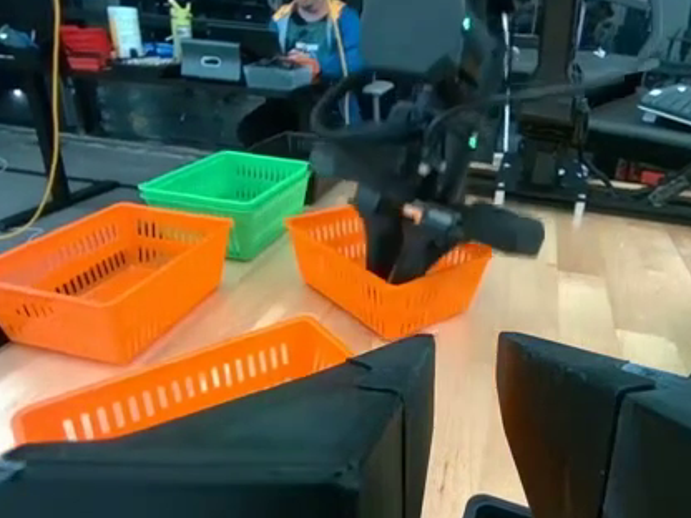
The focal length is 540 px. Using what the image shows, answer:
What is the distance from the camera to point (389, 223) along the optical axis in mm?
415

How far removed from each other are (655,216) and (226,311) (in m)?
0.640

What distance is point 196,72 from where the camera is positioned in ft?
7.514

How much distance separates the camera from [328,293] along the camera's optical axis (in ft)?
1.815

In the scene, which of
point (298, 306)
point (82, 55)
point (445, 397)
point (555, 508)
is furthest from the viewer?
point (82, 55)

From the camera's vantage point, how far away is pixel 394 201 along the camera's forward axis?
396mm

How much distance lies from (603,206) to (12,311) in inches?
29.23

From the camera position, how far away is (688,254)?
0.672m

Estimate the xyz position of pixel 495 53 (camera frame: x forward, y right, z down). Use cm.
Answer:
(37.0, 10.6, -14.5)

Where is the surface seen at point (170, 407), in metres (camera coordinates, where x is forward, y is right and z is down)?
(0.355, -0.109, 0.094)

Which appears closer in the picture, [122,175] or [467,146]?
[467,146]

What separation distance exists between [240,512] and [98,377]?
45.9cm

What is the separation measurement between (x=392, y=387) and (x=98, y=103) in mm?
3607

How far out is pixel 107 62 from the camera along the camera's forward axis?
9.222 feet

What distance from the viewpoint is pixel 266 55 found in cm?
219.8

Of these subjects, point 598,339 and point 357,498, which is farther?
point 598,339

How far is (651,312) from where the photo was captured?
0.528m

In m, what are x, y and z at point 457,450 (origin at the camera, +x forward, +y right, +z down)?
(0.360, 0.077, 0.132)

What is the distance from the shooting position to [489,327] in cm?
50.5

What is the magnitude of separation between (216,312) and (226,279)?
76 mm

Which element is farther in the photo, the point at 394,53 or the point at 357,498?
the point at 394,53

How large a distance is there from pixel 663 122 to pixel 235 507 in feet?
4.027

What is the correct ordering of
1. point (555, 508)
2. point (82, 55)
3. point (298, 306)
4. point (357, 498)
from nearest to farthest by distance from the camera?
1. point (357, 498)
2. point (555, 508)
3. point (298, 306)
4. point (82, 55)
